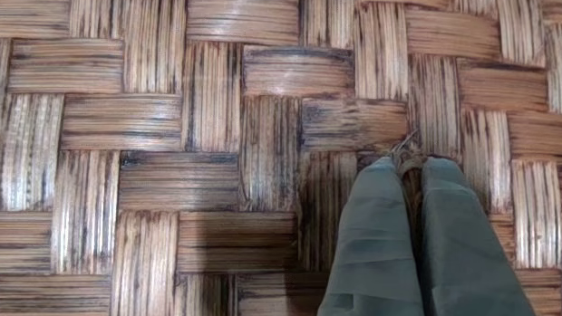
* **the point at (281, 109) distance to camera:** 16.0 centimeters.
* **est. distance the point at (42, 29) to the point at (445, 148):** 11.1 centimeters.
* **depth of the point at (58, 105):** 15.8 centimeters.
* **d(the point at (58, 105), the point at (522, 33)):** 13.0 centimeters.
